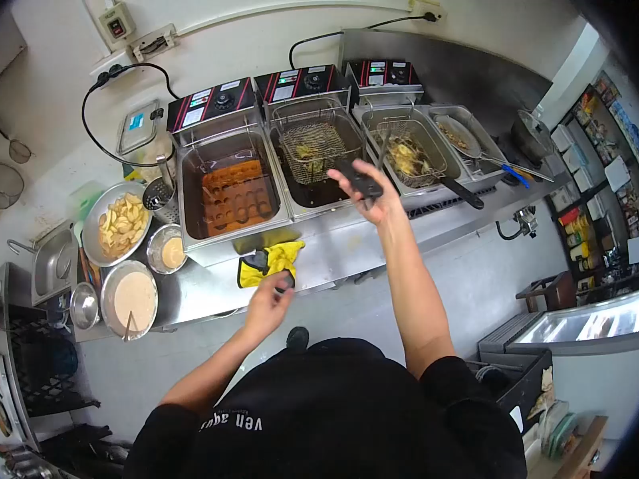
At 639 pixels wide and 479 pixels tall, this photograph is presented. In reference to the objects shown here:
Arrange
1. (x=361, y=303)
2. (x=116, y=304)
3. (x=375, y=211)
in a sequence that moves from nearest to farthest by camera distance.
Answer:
1. (x=375, y=211)
2. (x=116, y=304)
3. (x=361, y=303)

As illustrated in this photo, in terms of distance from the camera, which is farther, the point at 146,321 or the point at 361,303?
the point at 361,303

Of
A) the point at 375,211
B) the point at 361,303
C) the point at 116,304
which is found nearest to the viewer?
the point at 375,211

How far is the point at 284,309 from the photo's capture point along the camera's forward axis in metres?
0.414

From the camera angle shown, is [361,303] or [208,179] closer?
[208,179]

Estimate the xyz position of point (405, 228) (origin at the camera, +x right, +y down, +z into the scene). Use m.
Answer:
(0.141, -0.018, 0.388)

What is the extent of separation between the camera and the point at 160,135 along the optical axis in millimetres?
584

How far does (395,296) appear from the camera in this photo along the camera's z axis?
383 mm

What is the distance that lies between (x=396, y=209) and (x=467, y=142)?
25.70 inches

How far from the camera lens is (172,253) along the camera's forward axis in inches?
25.73

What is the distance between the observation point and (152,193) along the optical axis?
0.614 m

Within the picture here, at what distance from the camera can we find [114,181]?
744 mm

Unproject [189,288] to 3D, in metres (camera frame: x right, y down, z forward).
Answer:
(-0.382, 0.142, 0.644)

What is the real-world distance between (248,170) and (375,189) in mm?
491

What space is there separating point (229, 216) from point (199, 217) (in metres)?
0.090

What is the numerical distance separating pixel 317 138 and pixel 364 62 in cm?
30.1

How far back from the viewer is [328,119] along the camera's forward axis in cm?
68.5

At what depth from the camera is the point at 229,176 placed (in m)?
0.714

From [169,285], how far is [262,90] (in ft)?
2.061

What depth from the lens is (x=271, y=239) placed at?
66.3cm

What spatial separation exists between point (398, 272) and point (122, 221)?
0.854 m

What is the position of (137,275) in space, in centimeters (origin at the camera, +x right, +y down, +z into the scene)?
(-54.0, 10.3, 57.8)
